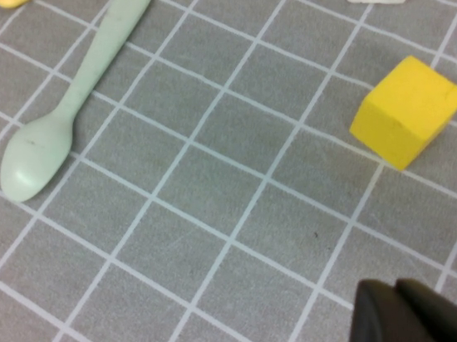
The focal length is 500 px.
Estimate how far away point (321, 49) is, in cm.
30.2
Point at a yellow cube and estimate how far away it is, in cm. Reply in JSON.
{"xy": [412, 111], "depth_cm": 24.2}
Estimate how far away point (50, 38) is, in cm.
31.8
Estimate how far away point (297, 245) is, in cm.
25.6
